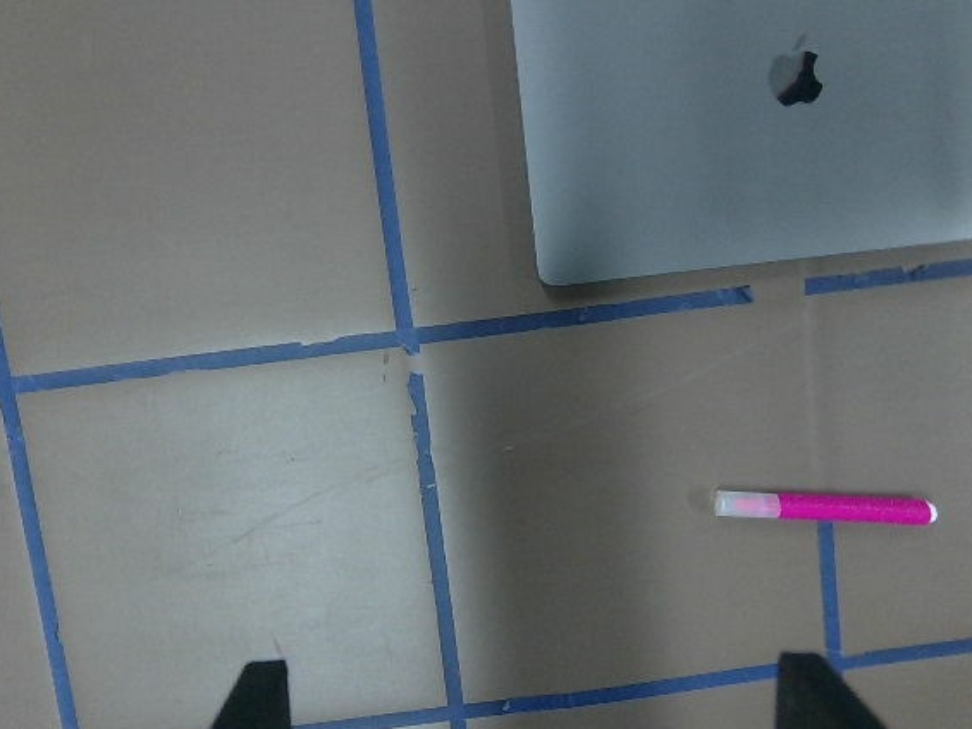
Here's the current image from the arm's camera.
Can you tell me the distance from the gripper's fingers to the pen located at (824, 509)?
37.8 cm
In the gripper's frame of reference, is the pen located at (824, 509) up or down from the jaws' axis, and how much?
5.1 cm down
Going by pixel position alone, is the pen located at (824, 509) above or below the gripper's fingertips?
above
